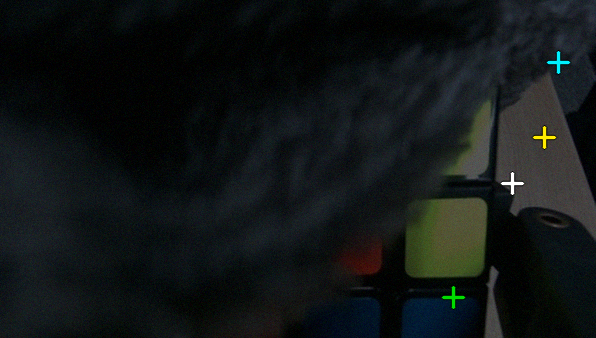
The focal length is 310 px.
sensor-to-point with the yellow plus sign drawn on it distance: 7.0 inches
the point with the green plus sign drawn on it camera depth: 2.8 inches
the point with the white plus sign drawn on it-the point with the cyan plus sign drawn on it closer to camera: The point with the cyan plus sign drawn on it
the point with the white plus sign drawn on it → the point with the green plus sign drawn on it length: 5.0 inches
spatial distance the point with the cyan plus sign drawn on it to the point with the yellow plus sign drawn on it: 5.6 inches
